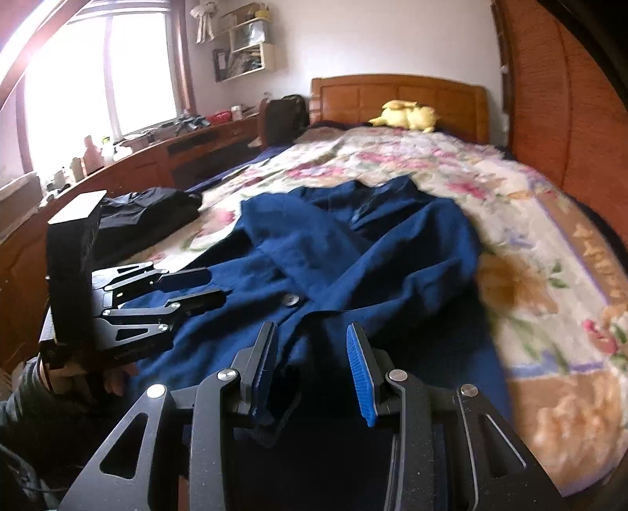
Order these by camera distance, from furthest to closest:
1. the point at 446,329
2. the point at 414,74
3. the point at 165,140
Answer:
1. the point at 414,74
2. the point at 165,140
3. the point at 446,329

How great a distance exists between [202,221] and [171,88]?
184.7cm

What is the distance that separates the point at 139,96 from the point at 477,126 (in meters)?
2.58

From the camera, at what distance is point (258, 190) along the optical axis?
0.67m

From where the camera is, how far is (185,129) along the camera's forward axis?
1.39m

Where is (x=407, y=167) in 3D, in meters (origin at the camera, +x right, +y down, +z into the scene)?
(0.336, -0.350, 0.759)

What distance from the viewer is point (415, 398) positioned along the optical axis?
62 mm

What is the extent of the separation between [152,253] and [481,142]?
2.04 metres

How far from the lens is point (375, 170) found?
0.75 meters

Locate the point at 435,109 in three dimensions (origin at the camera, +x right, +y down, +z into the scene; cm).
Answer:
(92.0, -117.3, 135.4)

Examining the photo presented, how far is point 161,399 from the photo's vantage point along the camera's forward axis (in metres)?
0.06

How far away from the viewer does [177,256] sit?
0.42m

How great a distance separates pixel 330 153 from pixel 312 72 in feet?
4.27

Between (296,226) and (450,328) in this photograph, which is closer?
(450,328)

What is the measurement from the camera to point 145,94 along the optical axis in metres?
1.19

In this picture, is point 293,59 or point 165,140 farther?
point 293,59

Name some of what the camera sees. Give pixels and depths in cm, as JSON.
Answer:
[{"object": "black garment", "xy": [145, 212], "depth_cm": 49.4}, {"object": "desk", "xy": [157, 157], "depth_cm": 107.7}]

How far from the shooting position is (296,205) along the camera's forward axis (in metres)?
0.37
